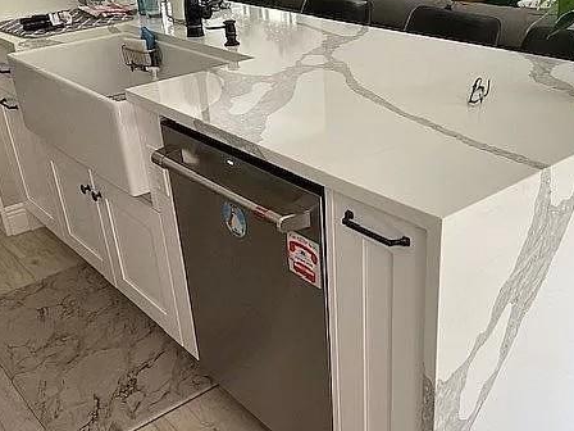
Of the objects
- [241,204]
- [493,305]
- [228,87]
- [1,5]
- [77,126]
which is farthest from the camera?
[1,5]

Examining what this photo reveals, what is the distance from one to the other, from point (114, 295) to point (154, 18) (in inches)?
41.4

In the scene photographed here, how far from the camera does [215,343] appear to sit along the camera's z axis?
187cm

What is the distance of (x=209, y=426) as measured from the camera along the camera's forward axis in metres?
1.97

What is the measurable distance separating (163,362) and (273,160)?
116 centimetres

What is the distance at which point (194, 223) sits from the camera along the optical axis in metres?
1.72

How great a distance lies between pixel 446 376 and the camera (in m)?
1.18

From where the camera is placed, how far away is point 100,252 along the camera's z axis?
2.42 meters

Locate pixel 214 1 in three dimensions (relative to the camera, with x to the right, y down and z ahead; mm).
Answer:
(-277, -819, 2650)

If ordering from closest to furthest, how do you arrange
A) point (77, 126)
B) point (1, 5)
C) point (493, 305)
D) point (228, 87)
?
1. point (493, 305)
2. point (228, 87)
3. point (77, 126)
4. point (1, 5)

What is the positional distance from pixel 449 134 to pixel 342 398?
60 cm

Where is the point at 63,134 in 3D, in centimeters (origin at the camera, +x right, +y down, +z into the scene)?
(-69, -25, 214)

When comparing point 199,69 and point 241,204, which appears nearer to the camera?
point 241,204

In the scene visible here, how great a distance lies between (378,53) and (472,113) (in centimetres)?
59

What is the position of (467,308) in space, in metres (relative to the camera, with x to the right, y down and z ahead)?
(0.31, 0.16, 1.15)

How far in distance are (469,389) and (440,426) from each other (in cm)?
9

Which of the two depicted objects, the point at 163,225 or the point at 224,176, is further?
the point at 163,225

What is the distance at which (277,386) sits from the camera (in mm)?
1664

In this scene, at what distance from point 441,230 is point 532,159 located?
28 cm

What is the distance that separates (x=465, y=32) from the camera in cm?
246

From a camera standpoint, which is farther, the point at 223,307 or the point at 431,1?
the point at 431,1

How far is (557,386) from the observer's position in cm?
148

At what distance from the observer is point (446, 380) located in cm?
119
